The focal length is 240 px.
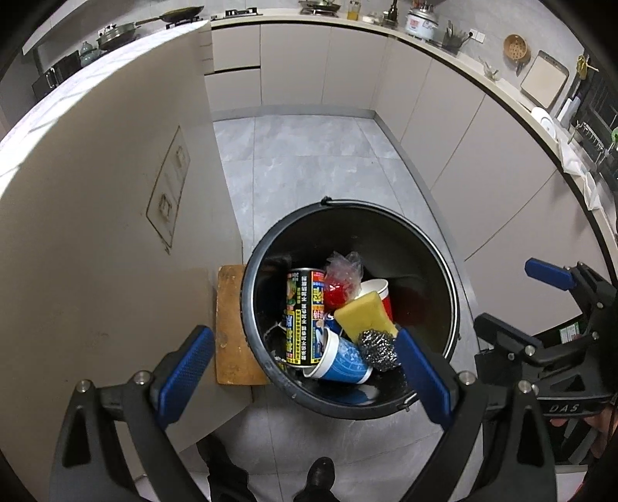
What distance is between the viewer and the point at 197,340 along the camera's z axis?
0.10m

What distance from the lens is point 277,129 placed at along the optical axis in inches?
55.81

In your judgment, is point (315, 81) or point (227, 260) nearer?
point (227, 260)

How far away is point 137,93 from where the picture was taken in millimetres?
143

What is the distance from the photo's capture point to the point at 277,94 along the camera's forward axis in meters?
1.34

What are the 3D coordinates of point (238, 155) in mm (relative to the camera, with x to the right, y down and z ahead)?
(-378, -649, 1277)

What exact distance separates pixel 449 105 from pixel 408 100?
1.223ft

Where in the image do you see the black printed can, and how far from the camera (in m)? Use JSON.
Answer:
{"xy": [303, 317], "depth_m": 0.297}

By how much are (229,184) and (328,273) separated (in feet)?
3.42

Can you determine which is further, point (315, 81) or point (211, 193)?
point (315, 81)

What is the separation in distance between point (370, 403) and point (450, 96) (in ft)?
4.10

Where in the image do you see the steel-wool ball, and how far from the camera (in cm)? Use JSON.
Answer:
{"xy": [377, 350], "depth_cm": 28.6}

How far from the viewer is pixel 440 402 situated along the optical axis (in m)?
0.06

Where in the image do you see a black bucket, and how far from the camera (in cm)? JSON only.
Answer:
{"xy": [450, 278], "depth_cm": 23.9}

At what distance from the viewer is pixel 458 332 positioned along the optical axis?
21.0 cm

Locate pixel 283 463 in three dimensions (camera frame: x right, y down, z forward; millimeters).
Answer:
(-67, 726, 632)

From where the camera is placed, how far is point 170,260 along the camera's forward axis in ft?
0.92

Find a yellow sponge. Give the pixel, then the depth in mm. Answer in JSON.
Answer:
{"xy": [365, 315], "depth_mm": 310}

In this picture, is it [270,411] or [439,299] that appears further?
[270,411]

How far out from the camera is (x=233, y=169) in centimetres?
121.8

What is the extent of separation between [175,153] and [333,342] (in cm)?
35.4

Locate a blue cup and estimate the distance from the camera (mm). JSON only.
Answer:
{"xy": [340, 357], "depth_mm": 292}

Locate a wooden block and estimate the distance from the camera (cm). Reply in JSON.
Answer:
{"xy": [232, 324], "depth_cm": 44.7}
